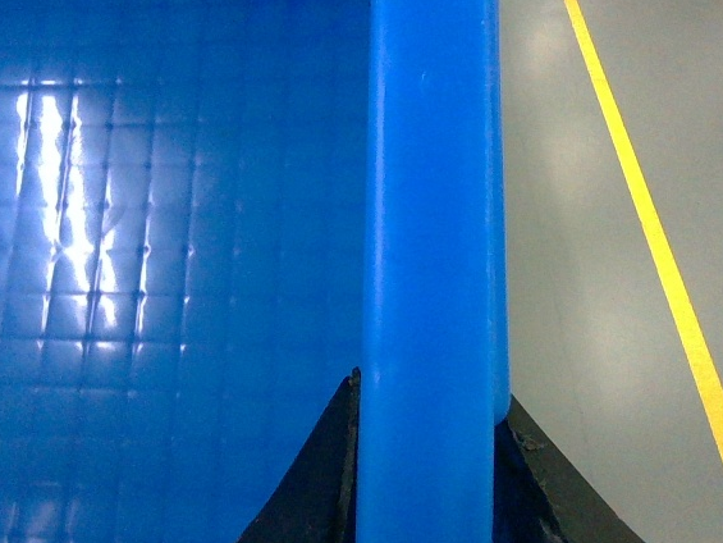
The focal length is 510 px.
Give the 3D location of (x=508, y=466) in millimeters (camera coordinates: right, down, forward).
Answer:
(24, 31, 82)

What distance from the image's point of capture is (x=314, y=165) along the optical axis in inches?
9.12

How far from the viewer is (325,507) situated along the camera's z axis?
6.7 cm

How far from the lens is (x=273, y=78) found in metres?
0.240

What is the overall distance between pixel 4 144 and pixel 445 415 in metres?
0.274

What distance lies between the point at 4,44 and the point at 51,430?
19.2 cm

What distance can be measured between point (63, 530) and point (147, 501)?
0.037 m

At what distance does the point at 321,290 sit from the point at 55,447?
0.134 meters

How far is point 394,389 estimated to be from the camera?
0.064 m

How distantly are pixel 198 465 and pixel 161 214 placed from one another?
11.2cm

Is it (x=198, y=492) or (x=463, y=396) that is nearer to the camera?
(x=463, y=396)

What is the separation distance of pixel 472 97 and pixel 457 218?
1.7 cm

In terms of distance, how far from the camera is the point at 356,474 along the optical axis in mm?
74

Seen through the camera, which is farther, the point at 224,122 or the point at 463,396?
the point at 224,122

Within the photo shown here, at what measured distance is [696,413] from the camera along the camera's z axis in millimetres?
1130

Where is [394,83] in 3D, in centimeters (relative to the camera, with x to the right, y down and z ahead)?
(0.5, -2.6, 7.0)

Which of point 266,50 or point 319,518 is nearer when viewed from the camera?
point 319,518

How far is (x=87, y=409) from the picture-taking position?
0.730 feet

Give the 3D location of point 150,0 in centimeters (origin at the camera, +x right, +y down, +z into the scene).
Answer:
(-10.4, -13.4, 25.2)

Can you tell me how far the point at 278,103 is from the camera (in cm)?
23.8

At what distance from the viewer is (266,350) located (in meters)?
0.220
